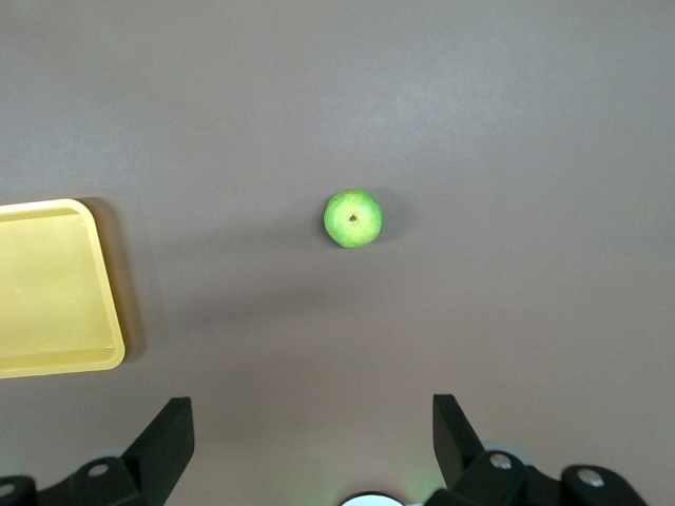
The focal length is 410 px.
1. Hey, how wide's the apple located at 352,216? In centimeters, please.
7.3 cm.
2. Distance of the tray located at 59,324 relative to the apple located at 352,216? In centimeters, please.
50.0 cm.
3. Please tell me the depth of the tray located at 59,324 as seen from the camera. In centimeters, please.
63.8 cm.
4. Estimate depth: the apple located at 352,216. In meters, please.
0.515 m.
